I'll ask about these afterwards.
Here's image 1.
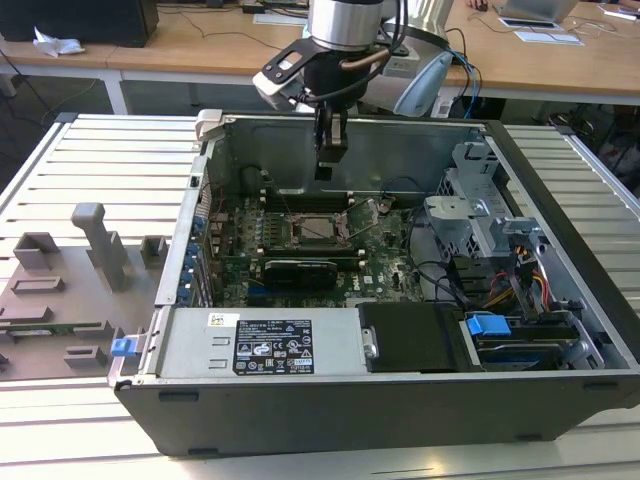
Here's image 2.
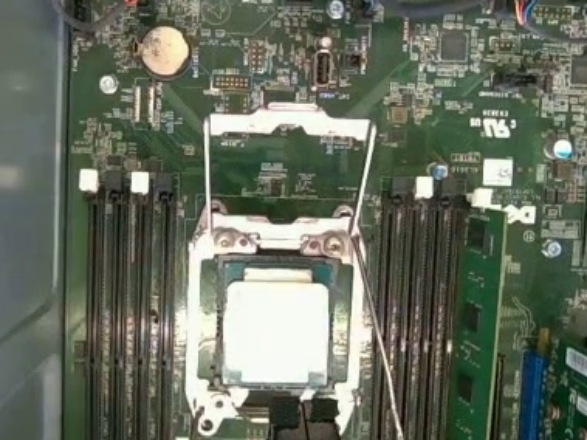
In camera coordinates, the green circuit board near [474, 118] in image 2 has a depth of 10.5 inches.
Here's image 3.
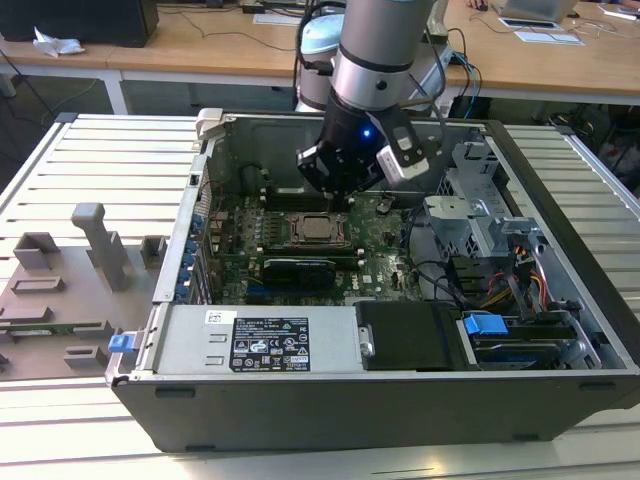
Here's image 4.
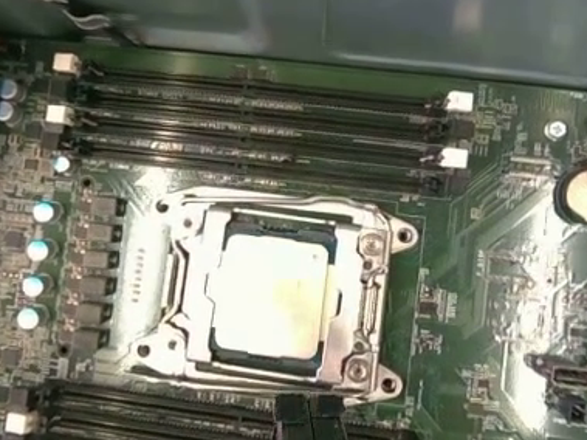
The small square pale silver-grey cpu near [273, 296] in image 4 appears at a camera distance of 9.0 inches.
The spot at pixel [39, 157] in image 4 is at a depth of 9.5 inches.
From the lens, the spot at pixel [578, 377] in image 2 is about 9.6 inches away.
